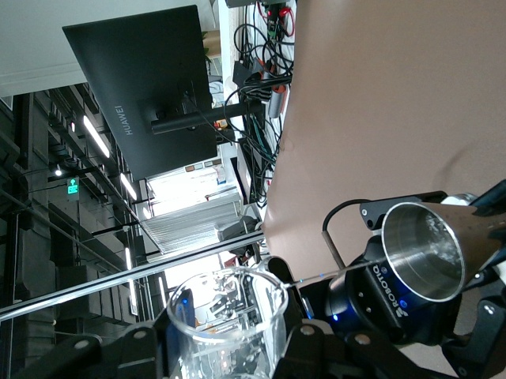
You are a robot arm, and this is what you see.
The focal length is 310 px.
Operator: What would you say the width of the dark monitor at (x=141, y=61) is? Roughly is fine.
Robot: The span of the dark monitor at (x=141, y=61) from edge to edge is 0.31 meters.
